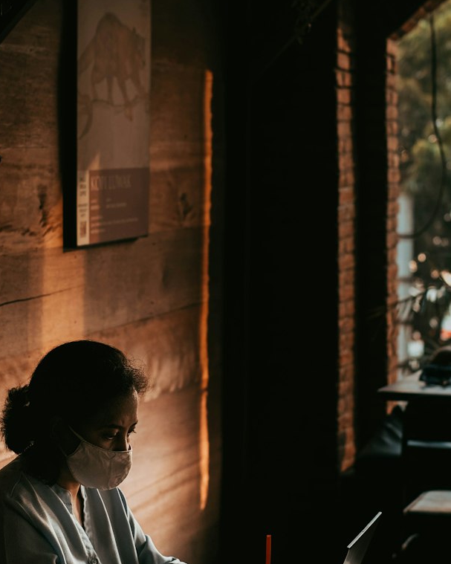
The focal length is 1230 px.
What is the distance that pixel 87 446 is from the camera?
229 centimetres

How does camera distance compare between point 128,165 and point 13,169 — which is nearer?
point 13,169

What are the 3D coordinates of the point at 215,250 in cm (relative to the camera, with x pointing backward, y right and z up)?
(-457, -4, 12)

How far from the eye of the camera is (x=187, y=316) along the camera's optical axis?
14.2ft

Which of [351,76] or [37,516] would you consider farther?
[351,76]

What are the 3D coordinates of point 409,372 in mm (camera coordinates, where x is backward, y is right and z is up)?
(-5530, 828, -408)

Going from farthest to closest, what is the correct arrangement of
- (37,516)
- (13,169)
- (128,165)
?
1. (128,165)
2. (13,169)
3. (37,516)

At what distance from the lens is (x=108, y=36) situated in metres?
3.64

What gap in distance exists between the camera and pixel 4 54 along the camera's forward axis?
3.14 m

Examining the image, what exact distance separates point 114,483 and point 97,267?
4.74 ft

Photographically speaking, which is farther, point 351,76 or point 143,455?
point 351,76

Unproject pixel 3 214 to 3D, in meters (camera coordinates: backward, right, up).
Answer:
(-3.15, -0.56, 0.17)

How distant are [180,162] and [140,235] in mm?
440

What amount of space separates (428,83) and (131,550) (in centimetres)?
796

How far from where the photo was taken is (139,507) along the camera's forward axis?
3.96 meters

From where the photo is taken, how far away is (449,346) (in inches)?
183

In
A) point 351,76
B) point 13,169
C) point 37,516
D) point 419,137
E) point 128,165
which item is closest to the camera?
point 37,516

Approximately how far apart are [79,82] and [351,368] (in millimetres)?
1925

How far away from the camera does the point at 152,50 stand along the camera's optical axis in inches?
158

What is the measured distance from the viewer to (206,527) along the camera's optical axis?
15.0 feet

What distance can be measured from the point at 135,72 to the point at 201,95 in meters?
0.61

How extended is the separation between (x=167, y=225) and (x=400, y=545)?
4.37 feet

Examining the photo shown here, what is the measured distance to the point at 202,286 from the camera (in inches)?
176
